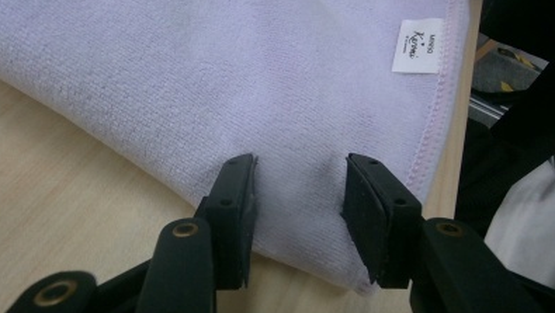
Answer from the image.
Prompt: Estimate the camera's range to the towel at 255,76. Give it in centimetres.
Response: 12.7

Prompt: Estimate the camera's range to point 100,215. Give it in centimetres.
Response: 12.0

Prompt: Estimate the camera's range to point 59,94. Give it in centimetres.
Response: 10.1

